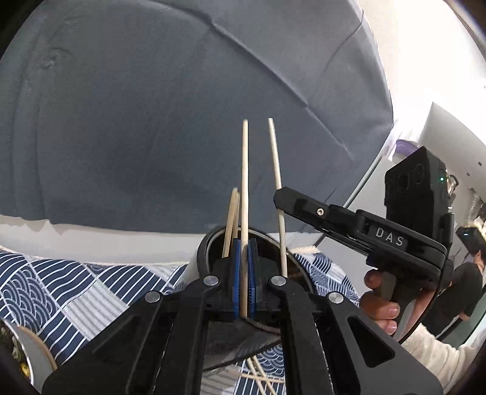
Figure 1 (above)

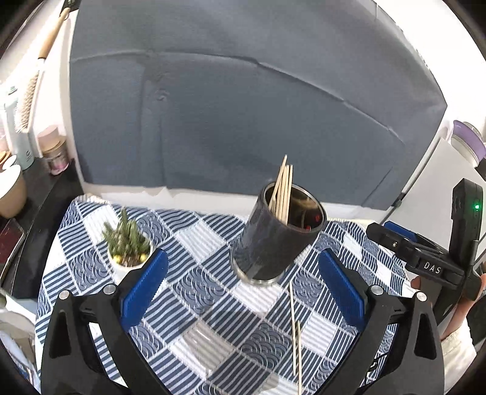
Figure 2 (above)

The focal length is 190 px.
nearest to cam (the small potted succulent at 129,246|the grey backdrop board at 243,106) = the small potted succulent
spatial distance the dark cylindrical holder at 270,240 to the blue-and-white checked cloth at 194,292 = 15.7 cm
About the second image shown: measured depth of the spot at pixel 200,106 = 30.9 cm
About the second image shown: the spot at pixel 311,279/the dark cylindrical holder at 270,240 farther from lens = the spot at pixel 311,279
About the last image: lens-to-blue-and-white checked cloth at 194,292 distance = 27.7 cm
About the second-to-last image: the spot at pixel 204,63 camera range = 16.8 cm
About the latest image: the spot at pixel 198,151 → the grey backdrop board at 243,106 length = 13.2 cm
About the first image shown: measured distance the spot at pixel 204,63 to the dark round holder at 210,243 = 18.8 cm
